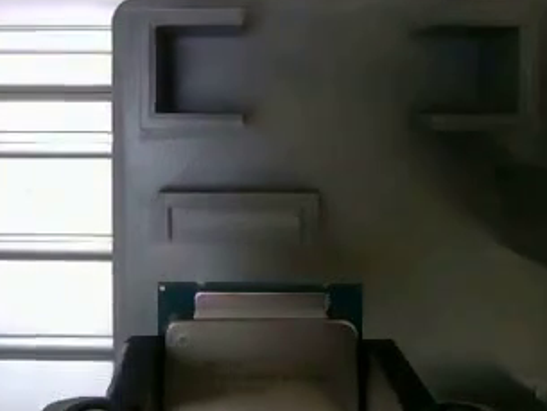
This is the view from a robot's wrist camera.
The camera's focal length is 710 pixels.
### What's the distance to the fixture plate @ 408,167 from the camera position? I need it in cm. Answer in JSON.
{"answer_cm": 26.5}

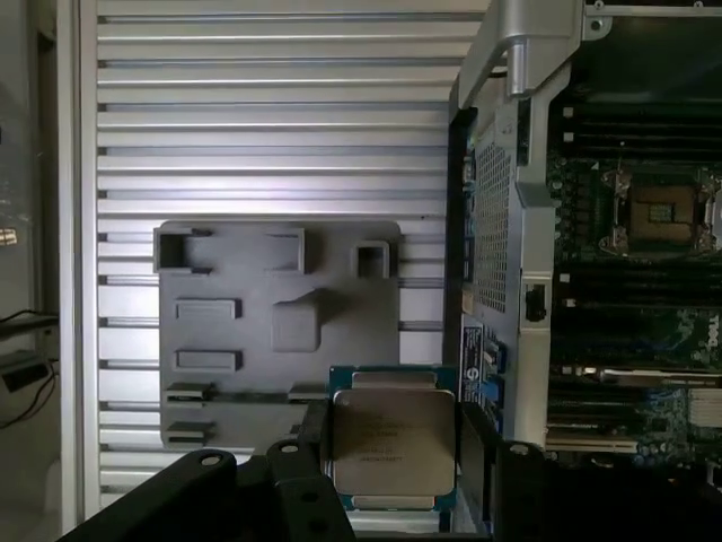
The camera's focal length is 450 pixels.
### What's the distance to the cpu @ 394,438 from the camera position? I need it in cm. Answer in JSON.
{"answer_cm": 13.7}

